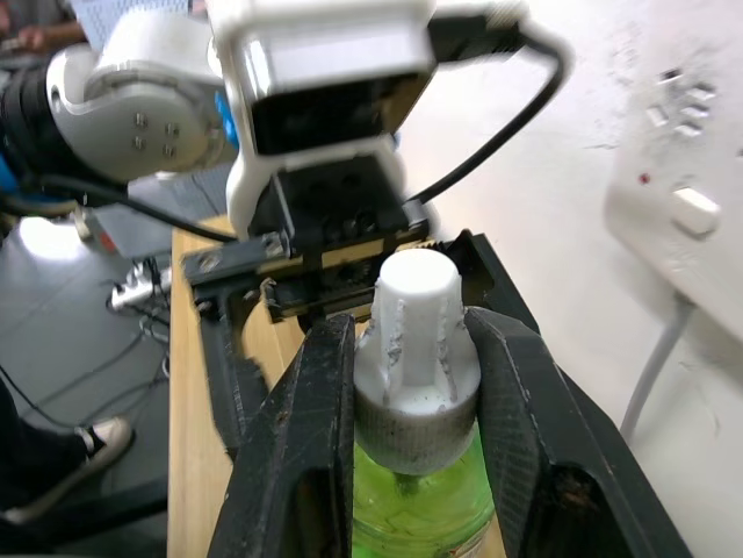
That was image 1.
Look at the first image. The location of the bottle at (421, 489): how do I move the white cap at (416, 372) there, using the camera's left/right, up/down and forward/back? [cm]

0.3 cm to the right / 3.0 cm down / 2.1 cm forward

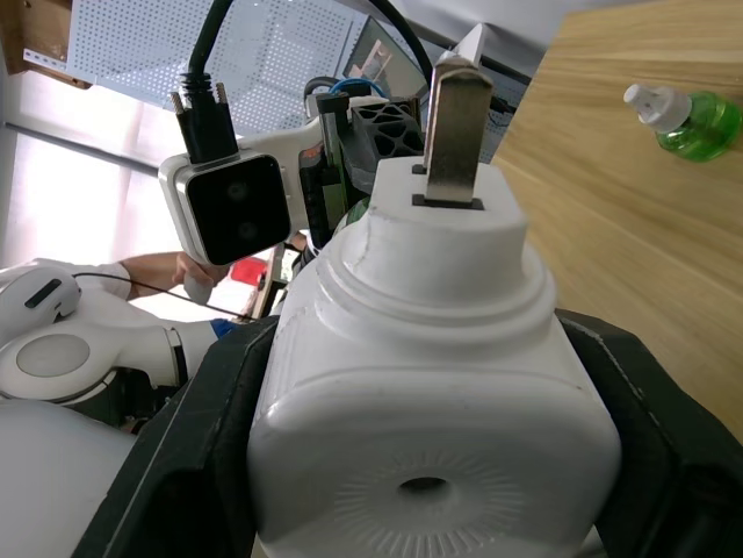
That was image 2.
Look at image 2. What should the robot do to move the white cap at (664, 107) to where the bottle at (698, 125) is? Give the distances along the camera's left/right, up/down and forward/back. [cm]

2.9 cm to the right / 1.0 cm down / 0.7 cm forward

